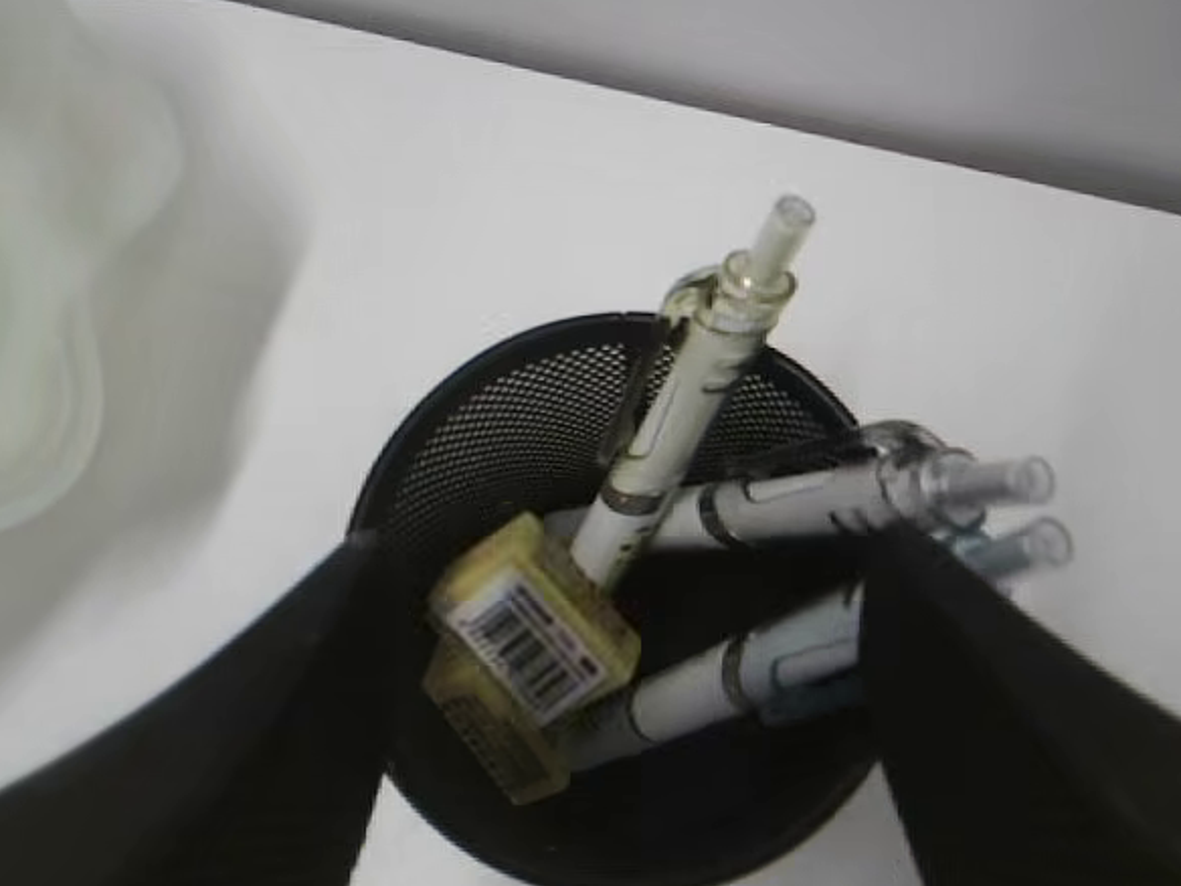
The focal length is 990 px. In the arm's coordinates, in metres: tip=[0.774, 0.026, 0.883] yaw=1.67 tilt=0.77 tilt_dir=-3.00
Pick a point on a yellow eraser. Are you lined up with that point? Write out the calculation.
Yellow eraser: at (524, 624)
Where the gripper would land, going straight down: (644, 649)
Error right in the picture ≈ -0.020 m
Error up in the picture ≈ 0.004 m
Picture right, in the arm's axes = (cos(yaw), sin(yaw)) = (cos(1.67), sin(1.67)) = (-0.099, 0.995)
Picture up, in the arm's axes = (-sin(yaw), cos(yaw)) = (-0.995, -0.099)
Move = error right · picture right + error up · picture up = -0.020 · (-0.099, 0.995) + 0.004 · (-0.995, -0.099) = (-0.002, -0.020) m
New position = tip + move = (0.774, 0.026) + (-0.002, -0.020) = (0.772, 0.006) m
Distance to move = √((-0.002)² + (-0.020)²) = 0.02010 m
Lined up (within 0.02 m)? 0.02010 ≥ 0.02, so no
